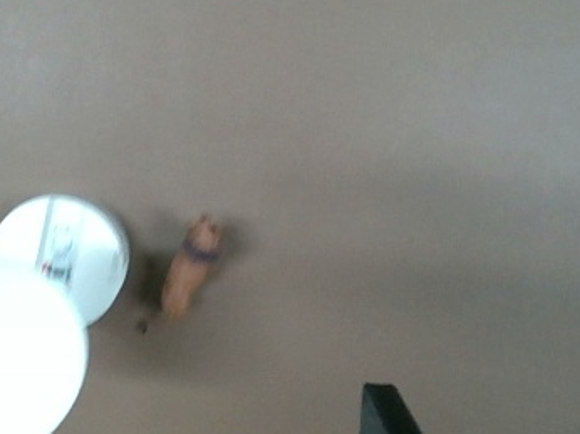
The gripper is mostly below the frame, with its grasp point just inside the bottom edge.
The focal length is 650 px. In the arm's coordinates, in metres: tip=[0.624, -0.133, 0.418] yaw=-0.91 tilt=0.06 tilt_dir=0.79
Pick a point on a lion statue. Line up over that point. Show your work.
Lion statue: at (191, 268)
Spot straight below the gripper: (203, 241)
Gap right in the image ~ -0.010 m
Gap up in the image ~ -0.024 m
Image right, in the arm's axes = (cos(yaw), sin(yaw)) = (cos(-0.91), sin(-0.91)) = (0.614, -0.790)
Image up, in the arm's axes = (-sin(yaw), cos(yaw)) = (0.790, 0.614)
Move = gap right * image right + gap up * image up = -0.010 * (0.614, -0.790) + (-0.024) * (0.790, 0.614) = (-0.025, -0.007) m
Goal = tip + move = (0.624, -0.133) + (-0.025, -0.007) = (0.599, -0.140) m
Distance to move = sqrt((-0.025)**2 + (-0.007)**2) = 0.026 m
Lined up before moving (within 0.02 m)? 0.026 >= 0.02, so no
